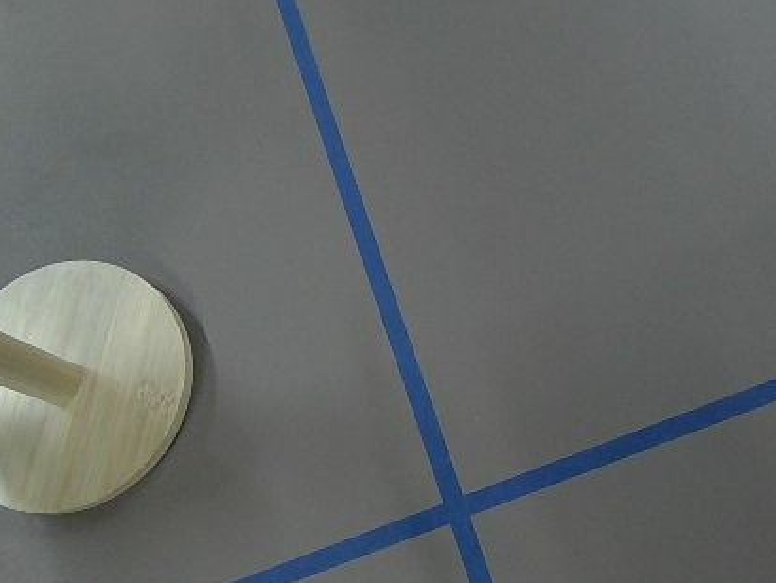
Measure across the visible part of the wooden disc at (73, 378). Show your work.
Real span ≈ 12.6 cm
Opposite edges: (7, 506), (128, 272)
Span in the image = √((128 − 7)² + (506 − 272)²) = 263 px
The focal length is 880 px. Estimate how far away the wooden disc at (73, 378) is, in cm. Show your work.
Depth = focal length × real span ÷ span in the image = 880 × 12.6 ÷ 263 = 42.2 cm
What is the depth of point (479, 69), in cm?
47.5
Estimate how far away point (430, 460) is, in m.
0.42
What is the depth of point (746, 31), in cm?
46.8
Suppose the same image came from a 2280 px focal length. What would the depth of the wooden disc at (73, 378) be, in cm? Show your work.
Depth = focal length × real span ÷ span in the image = 2280 × 12.6 ÷ 263 = 109.2 cm
